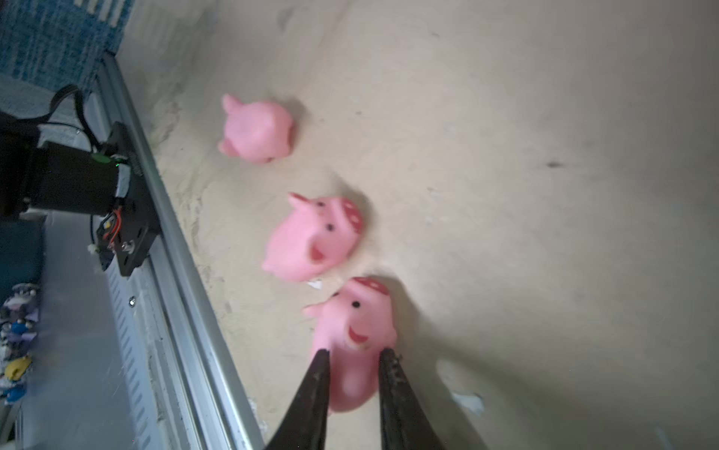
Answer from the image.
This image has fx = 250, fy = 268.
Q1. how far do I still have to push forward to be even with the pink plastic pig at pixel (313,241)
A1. Estimated 2.7cm.

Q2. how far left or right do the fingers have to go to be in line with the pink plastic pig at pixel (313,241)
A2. Just about 1.6cm to the left.

